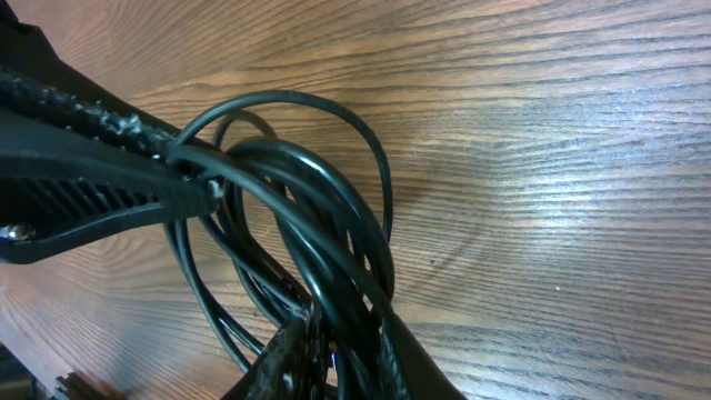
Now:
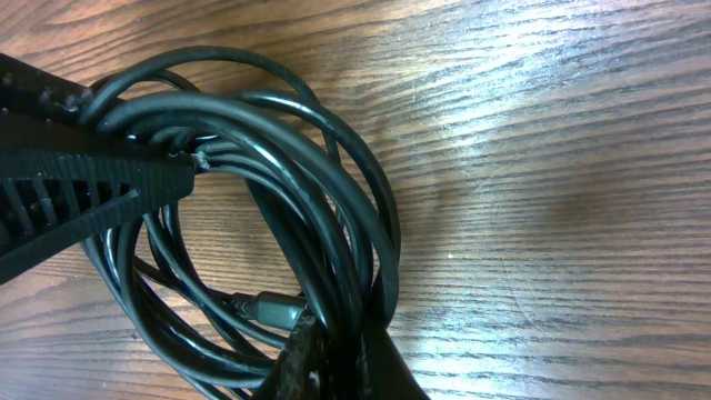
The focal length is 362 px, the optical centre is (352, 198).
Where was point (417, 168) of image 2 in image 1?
[538, 212]
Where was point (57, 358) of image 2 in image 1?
[179, 322]
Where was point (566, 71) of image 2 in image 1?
[682, 154]
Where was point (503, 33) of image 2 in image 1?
[629, 119]
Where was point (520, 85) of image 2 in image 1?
[639, 159]
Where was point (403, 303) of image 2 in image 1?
[507, 322]
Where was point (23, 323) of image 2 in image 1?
[159, 288]
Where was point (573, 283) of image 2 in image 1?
[672, 330]
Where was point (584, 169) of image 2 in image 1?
[692, 234]
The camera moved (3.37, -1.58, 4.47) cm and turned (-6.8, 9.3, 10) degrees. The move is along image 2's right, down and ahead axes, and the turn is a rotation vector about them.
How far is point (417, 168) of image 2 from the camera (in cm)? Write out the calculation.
Same point in image 1: (538, 212)
Lens distortion: small
With the camera's turn undone = (538, 212) rotated by (6.8, -9.3, -10) degrees = (466, 144)
Shift in x = 466 − 417 = 49 px
Pixels from centre = 466 − 352 = 114 px
Depth = (focal length × move right − pixels from centre × move ahead) / shift = (362 × 3.37 − 114 × 4.47) / 49 = (1219.94 − 509.58) / 49 = 710.36 / 49 = 14.5 cm
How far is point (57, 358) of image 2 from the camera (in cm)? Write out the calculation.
Same point in image 1: (179, 322)
Lens distortion: small
With the camera's turn undone = (179, 322) rotated by (6.8, -9.3, -10) degrees = (132, 319)
Shift in x = 132 − 57 = 75 px
Pixels from centre = 132 − 352 = -220 px
Depth = (focal length × move right − pixels from centre × move ahead) / shift = (362 × 3.37 − (-220) × 4.47) / 75 = (1219.94 − (-983.4)) / 75 = 2203.34 / 75 = 29.4 cm
